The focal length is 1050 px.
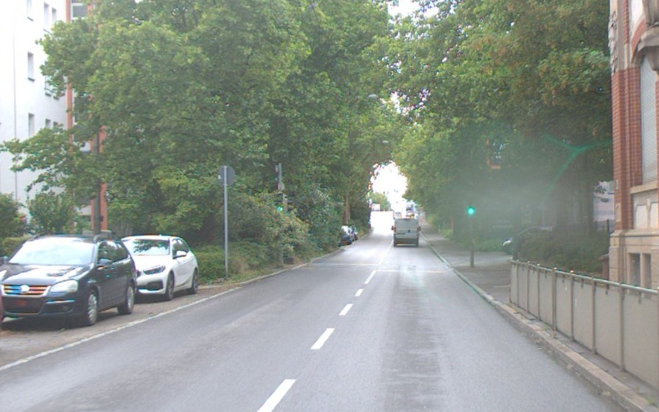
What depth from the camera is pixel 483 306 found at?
22.1 meters

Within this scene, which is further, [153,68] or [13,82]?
[13,82]

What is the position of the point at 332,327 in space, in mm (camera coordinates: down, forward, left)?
(1894, 17073, -51)

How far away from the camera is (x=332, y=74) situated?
5792cm

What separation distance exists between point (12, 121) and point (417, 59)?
17114 millimetres

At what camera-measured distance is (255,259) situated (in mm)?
34672

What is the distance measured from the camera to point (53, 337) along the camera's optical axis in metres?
16.3

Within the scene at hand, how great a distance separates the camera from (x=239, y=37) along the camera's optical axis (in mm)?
30663

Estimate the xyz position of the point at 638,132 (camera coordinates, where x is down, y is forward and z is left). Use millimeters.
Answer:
(-1425, 20815, -6276)

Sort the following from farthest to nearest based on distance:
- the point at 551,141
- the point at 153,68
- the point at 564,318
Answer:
the point at 551,141 > the point at 153,68 > the point at 564,318

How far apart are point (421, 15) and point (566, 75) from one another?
70.2 ft

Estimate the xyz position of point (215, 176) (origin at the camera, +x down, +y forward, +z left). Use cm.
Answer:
(-83, 3143, 332)

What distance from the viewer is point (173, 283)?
24555 millimetres

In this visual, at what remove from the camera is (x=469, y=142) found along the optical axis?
44835 mm

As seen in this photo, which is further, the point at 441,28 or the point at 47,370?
the point at 441,28

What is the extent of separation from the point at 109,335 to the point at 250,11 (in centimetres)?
1595

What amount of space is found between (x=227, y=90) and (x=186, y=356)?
20986mm

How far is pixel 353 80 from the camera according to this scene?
2266 inches

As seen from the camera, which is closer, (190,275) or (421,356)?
(421,356)

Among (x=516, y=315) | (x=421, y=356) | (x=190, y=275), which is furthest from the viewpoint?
(x=190, y=275)

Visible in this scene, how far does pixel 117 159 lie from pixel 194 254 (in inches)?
316

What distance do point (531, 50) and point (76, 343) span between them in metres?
17.2

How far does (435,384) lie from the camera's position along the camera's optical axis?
10705 millimetres
